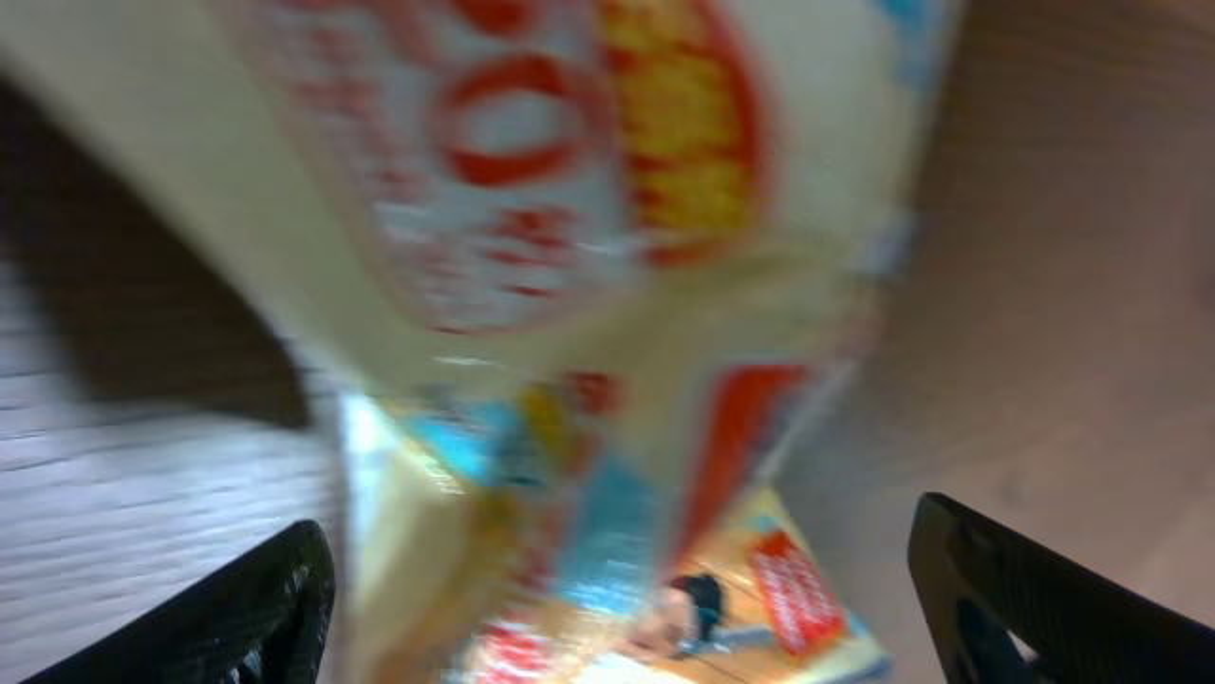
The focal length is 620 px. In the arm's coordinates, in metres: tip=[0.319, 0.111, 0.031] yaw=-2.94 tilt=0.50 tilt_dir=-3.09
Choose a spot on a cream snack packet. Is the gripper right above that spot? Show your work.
Cream snack packet: pixel (545, 198)
Spot straight below the gripper: (505, 421)
Gap right in the image ~ -0.013 m (measured parallel to the ground, though from here the point appears right of the landing spot)
Gap up in the image ~ 0.063 m
Image right, in the arm's axes = (cos(yaw), sin(yaw)) = (cos(-2.94), sin(-2.94)) = (-0.980, -0.200)
Image up, in the arm's axes = (-sin(yaw), cos(yaw)) = (0.200, -0.980)
Move = gap right * image right + gap up * image up = -0.013 * (-0.980, -0.200) + 0.063 * (0.200, -0.980) = (0.025, -0.059) m
New position = tip + move = (0.319, 0.111) + (0.025, -0.059) = (0.344, 0.052) m
Distance to move = sqrt(0.025**2 + (-0.059)**2) = 0.064 m
Lined up (within 0.02 m)? 0.064 >= 0.02, so no
